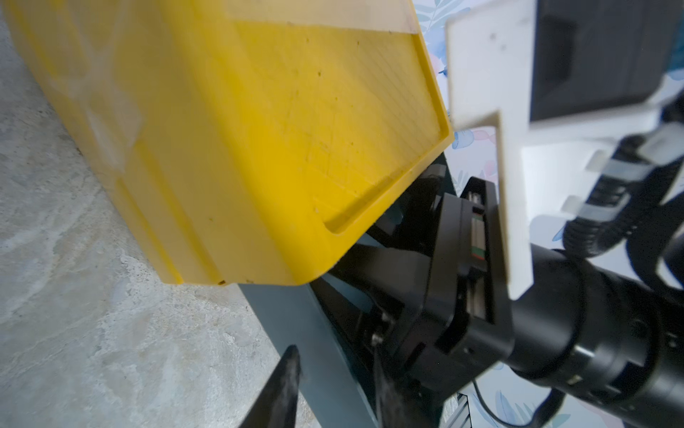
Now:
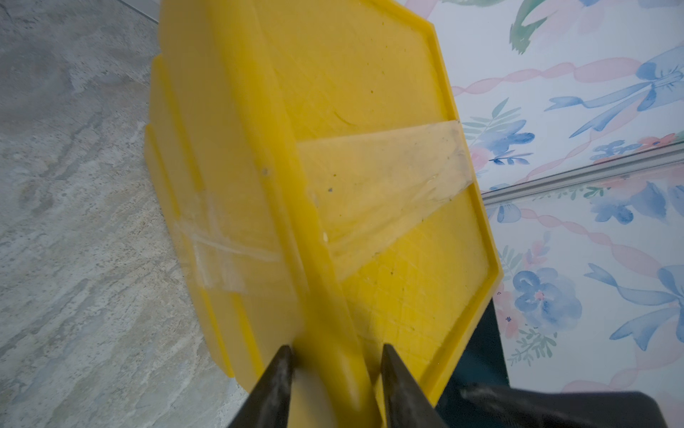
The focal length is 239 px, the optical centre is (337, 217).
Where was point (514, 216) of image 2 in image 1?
[468, 139]
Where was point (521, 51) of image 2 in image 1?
out of view
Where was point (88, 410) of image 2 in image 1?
out of view
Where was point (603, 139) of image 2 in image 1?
hidden
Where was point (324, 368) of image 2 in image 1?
moved
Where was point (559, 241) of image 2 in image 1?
hidden
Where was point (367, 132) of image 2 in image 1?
out of view
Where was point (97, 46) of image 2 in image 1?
out of view
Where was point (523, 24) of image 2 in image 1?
out of view
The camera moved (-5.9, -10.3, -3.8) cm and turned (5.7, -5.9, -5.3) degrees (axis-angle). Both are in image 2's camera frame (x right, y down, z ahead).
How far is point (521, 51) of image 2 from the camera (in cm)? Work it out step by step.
Same point in image 1: out of view, so can't triangulate
Estimated depth ≈ 34.2 cm
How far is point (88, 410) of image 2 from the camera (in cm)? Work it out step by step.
Same point in image 1: out of view, so can't triangulate
Estimated depth ≈ 18.8 cm
